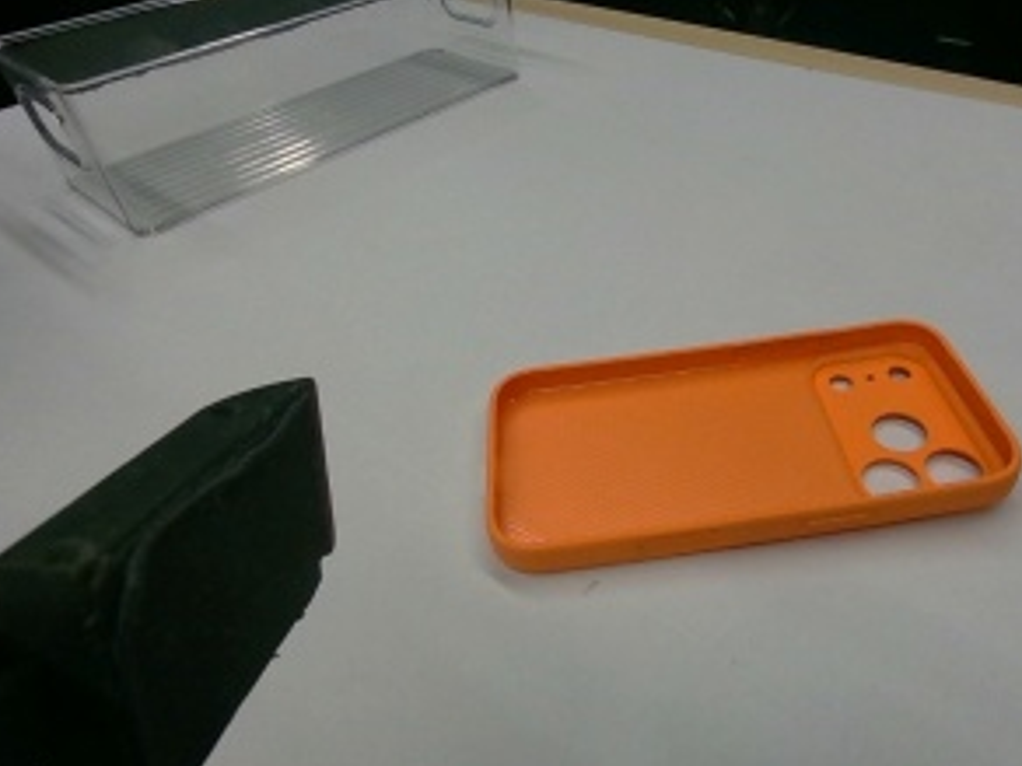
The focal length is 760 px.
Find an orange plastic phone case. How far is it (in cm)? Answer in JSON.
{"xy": [827, 431], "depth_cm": 24.0}
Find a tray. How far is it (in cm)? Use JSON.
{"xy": [190, 92], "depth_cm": 34.8}
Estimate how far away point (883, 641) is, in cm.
18.7
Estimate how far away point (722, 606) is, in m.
0.20
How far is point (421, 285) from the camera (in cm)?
31.6
